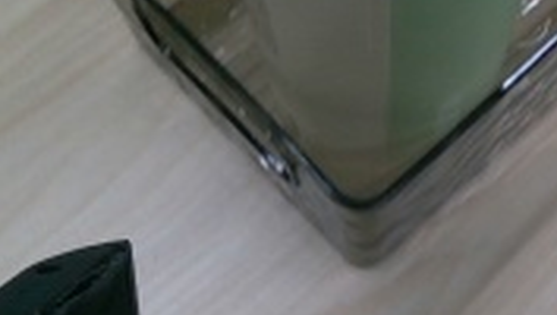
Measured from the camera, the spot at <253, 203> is 11.0 inches away.
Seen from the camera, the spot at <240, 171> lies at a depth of 11.3 inches.
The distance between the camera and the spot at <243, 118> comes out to 9.3 inches.
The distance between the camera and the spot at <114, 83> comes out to 12.2 inches.
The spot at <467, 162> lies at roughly 9.1 inches from the camera.
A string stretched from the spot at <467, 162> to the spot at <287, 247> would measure 3.1 inches.
